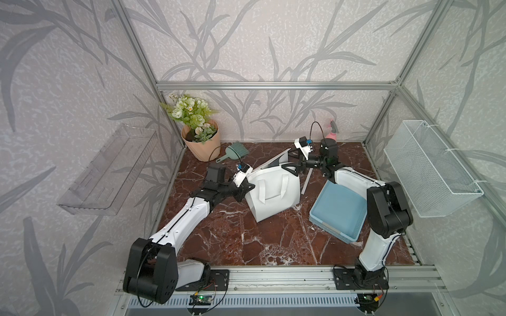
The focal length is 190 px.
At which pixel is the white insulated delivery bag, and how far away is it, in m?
(276, 189), 0.847 m
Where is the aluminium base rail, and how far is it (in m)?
(324, 288), 0.746 m
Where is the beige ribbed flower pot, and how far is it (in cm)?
(205, 151), 105.3 cm
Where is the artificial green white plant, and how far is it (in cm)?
(200, 130), 101.2 cm
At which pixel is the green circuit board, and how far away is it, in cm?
(194, 300), 71.4 cm
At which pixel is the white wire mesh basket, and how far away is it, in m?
(430, 173), 0.648 m
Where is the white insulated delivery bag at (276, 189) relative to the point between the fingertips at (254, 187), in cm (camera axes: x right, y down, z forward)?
9.2, 1.5, 2.5
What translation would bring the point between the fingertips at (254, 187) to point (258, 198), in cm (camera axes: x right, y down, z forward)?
1.9, 4.6, -1.9
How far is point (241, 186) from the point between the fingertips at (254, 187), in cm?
9.7
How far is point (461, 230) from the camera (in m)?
0.68
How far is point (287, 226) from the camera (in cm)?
89.3
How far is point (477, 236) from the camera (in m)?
0.63
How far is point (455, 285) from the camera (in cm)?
70.3
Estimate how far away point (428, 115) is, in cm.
80.8
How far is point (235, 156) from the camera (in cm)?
115.4
